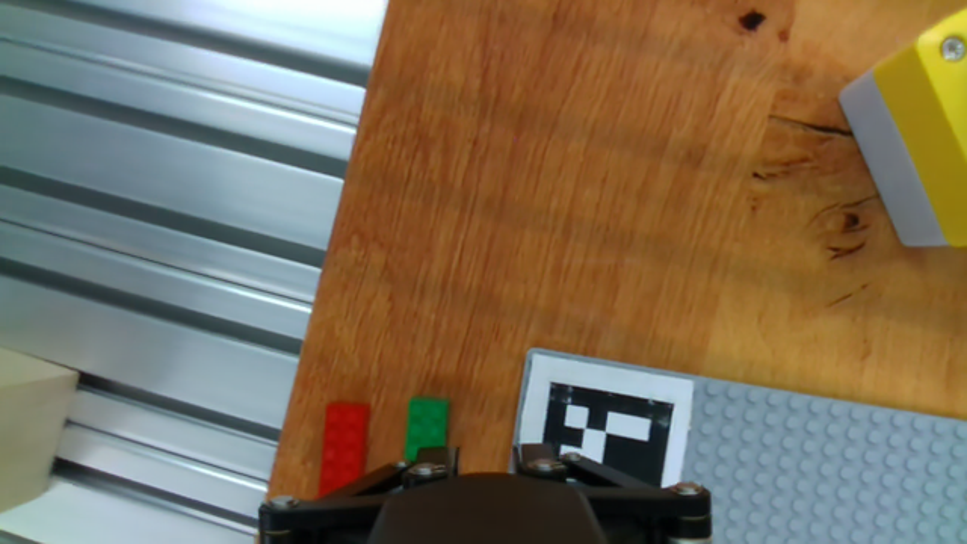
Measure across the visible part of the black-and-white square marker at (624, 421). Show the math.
Real size ~ 6.7 cm
Endpoints: (521, 403), (686, 433)
Size in the image = sqrt((686 - 521)**2 + (433 - 403)**2) = 168 px
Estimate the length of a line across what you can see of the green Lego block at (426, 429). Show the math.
Real size ~ 1.5 cm
Endpoints: (408, 428), (446, 431)
Size in the image = sqrt((446 - 408)**2 + (431 - 428)**2) = 38 px
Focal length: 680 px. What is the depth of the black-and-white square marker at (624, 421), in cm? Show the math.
Depth = focal length * real size / size in the image = 680 * 6.7 / 168 = 27.1 cm
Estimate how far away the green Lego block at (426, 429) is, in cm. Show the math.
Depth = focal length * real size / size in the image = 680 * 1.5 / 38 = 26.8 cm
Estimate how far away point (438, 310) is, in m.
0.29
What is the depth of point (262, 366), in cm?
29.8
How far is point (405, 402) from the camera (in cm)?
29.0
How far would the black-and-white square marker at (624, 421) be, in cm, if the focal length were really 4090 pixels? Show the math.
Depth = focal length * real size / size in the image = 4090 * 6.7 / 168 = 163.1 cm
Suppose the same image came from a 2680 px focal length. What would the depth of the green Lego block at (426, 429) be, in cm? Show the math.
Depth = focal length * real size / size in the image = 2680 * 1.5 / 38 = 105.8 cm
